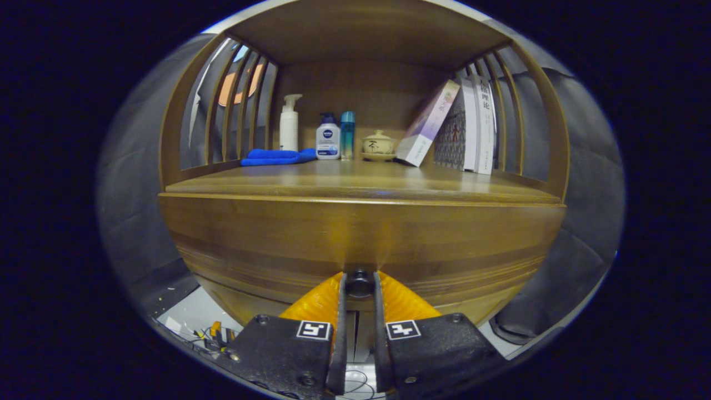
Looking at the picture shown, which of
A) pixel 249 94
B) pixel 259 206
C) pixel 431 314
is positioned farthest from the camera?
pixel 249 94

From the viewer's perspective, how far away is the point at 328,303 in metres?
0.10

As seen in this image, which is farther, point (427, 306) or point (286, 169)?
point (286, 169)

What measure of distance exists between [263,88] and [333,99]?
0.20 meters

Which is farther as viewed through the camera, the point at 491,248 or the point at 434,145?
the point at 434,145

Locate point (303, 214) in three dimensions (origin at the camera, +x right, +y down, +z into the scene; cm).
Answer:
(-4.1, 0.5, 12.4)

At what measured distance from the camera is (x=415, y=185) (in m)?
0.14

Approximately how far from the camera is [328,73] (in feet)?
1.18

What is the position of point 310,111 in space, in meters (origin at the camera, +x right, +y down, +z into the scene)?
(-0.133, -0.292, 0.406)

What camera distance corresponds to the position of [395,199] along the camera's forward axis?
0.12 metres

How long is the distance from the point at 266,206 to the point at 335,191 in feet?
0.18

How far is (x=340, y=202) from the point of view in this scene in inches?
4.76

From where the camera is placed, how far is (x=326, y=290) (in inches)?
4.36

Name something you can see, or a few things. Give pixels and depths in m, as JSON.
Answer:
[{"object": "countertop", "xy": [361, 183], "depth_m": 0.139}, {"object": "white pump bottle", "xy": [289, 123], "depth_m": 0.348}, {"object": "saucer", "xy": [379, 157], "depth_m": 0.383}, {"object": "book", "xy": [427, 123], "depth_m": 0.285}, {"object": "wooden cabinet", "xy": [361, 233], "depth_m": 0.129}, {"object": "small dark knob", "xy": [360, 283], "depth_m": 0.122}]

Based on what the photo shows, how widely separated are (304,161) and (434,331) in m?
0.37

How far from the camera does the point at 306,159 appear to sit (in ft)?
1.15

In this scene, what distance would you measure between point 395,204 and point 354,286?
74 mm

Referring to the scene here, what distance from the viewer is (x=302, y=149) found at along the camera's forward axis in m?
0.45
